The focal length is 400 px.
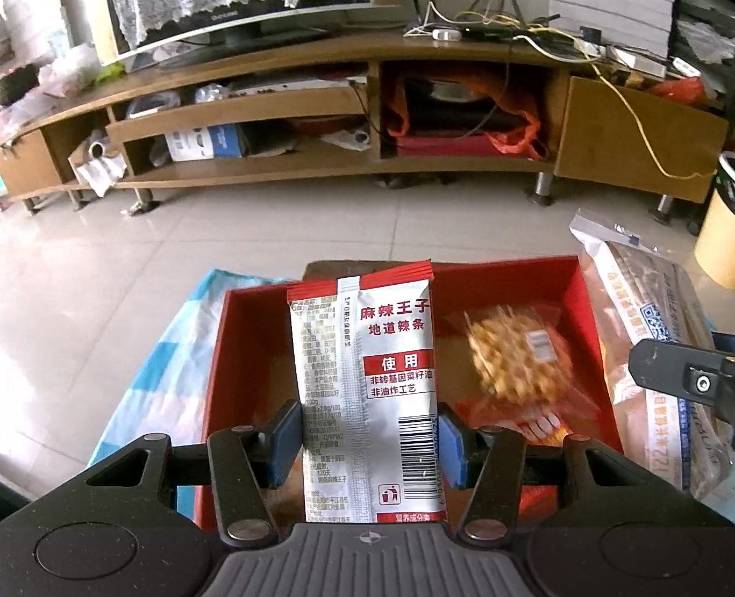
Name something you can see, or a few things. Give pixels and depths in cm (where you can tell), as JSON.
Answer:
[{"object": "red-orange packet", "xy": [527, 423]}, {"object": "open red box", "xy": [505, 272], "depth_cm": 29.7}, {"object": "blue-and-white checked cloth", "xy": [155, 374], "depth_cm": 31.8}, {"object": "bread bag", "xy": [628, 300], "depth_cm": 12.8}, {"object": "white-and-red spicy-strip packet", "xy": [370, 386], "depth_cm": 14.4}]

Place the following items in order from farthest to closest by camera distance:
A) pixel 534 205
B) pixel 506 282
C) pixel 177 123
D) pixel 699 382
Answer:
pixel 534 205, pixel 177 123, pixel 506 282, pixel 699 382

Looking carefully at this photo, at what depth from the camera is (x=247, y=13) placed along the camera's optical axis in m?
0.80

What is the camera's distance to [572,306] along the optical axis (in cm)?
31.3

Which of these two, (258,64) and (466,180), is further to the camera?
(466,180)

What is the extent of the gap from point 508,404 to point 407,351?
0.487 feet

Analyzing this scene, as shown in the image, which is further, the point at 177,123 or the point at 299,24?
the point at 299,24

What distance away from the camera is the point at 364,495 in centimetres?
13.4

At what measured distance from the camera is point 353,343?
5.92 inches

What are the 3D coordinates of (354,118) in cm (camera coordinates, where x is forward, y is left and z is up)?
(97.8, 3.4, 47.0)

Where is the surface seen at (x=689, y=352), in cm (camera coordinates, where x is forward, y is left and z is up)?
(10.2, -10.8, -1.6)

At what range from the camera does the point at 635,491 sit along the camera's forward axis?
2.37 inches

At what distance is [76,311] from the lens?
2.633 feet

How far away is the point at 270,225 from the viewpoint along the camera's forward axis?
3.102 ft

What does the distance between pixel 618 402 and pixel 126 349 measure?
82.3 centimetres

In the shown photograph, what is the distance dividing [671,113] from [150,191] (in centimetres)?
137.6

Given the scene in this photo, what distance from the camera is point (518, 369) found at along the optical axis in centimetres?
26.3

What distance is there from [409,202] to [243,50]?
0.58m
